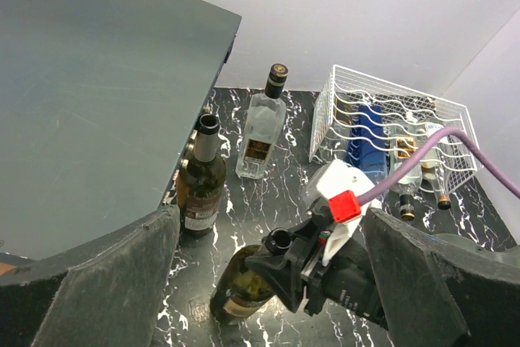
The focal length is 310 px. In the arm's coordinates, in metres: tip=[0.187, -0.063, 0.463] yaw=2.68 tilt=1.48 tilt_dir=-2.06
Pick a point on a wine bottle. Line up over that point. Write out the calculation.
Wine bottle: at (243, 292)
Going straight down, the gripper lands at: (227, 295)
Gap right in the image ≈ 0.030 m
Gap up in the image ≈ 0.027 m
Image right, in the arm's axes = (cos(yaw), sin(yaw)) = (cos(2.68), sin(2.68)) = (-0.895, 0.445)
Image up, in the arm's axes = (-sin(yaw), cos(yaw)) = (-0.445, -0.895)
Move = gap right · image right + gap up · image up = 0.030 · (-0.895, 0.445) + 0.027 · (-0.445, -0.895) = (-0.039, -0.011) m
New position = tip + move = (0.187, -0.063) + (-0.039, -0.011) = (0.148, -0.074) m
Length of the move = √((-0.039)² + (-0.011)²) = 0.041 m
Lined up before the move (within 0.02 m)? 0.041 ≥ 0.02, so no
